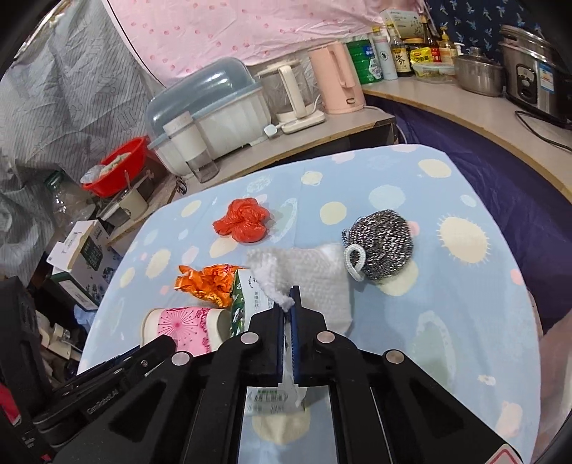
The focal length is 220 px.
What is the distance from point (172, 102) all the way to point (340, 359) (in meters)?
0.763

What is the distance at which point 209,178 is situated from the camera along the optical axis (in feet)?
1.904

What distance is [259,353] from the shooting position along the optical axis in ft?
0.246

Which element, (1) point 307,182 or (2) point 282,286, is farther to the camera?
(1) point 307,182

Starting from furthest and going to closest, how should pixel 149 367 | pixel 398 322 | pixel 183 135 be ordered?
pixel 183 135
pixel 398 322
pixel 149 367

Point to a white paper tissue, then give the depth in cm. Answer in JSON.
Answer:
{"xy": [315, 275], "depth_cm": 14.8}

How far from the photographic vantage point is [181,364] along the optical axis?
0.061m

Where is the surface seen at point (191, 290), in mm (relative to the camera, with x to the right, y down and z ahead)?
(-98, 51, 207)

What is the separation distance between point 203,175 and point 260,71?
45.8 centimetres

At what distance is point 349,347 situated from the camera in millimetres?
71

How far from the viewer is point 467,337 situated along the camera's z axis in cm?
12.4

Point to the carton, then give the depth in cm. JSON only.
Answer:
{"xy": [247, 299], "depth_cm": 16.3}

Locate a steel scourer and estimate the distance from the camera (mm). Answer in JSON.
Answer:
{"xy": [378, 250], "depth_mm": 167}

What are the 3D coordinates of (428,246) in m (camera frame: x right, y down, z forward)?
(0.141, 0.007, 0.192)

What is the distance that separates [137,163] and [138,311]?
1.868ft

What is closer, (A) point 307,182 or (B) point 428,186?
(B) point 428,186

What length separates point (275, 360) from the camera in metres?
0.072

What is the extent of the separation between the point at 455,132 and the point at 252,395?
2.056 feet

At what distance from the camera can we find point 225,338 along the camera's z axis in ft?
0.514

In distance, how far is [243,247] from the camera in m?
0.286
